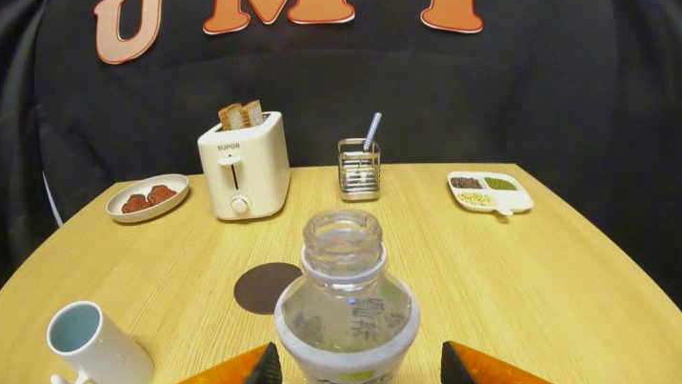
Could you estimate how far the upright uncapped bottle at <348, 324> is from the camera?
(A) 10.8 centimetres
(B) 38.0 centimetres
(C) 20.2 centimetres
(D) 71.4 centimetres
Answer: (A) 10.8 centimetres
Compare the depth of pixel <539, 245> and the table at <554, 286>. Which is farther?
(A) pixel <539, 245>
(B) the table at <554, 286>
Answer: (A) pixel <539, 245>
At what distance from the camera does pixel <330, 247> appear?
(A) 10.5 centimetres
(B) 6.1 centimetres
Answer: (A) 10.5 centimetres
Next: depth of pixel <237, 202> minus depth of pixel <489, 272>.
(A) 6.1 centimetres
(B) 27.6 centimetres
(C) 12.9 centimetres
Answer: (C) 12.9 centimetres
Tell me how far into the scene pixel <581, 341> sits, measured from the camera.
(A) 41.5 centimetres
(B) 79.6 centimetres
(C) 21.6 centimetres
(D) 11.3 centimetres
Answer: (C) 21.6 centimetres
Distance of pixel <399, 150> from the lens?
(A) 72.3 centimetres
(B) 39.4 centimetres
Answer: (A) 72.3 centimetres
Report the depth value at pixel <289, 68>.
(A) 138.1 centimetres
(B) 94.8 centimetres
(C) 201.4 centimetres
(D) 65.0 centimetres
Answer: (D) 65.0 centimetres
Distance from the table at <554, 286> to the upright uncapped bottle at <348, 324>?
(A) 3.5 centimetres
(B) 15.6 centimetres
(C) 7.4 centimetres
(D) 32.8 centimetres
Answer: (D) 32.8 centimetres
